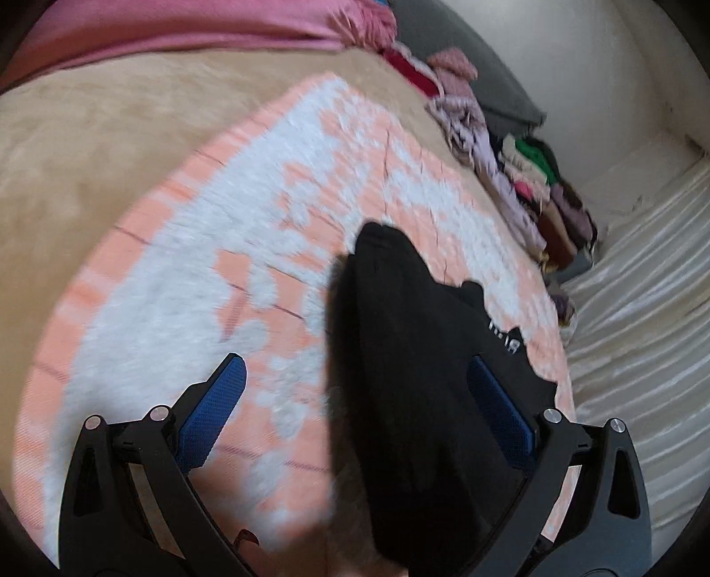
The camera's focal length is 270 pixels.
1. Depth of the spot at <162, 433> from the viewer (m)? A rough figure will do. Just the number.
0.05
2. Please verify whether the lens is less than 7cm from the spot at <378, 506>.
no
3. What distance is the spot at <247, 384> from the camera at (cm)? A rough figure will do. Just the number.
11
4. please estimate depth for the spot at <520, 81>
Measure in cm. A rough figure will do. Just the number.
134
